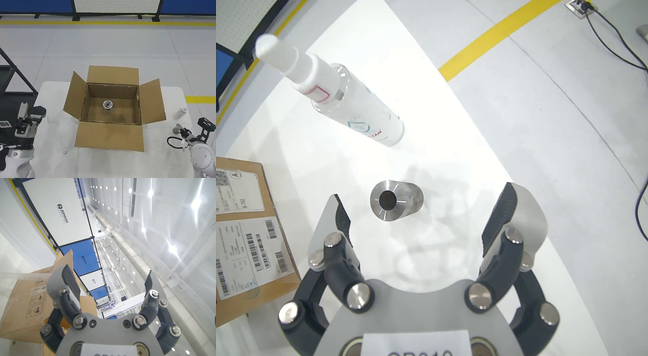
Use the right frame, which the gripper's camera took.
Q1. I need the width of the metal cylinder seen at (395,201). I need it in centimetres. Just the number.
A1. 3

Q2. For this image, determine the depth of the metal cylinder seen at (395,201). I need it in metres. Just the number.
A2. 0.14

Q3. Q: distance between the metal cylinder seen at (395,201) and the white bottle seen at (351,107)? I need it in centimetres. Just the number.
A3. 8

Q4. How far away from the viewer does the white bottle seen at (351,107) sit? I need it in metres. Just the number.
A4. 0.13

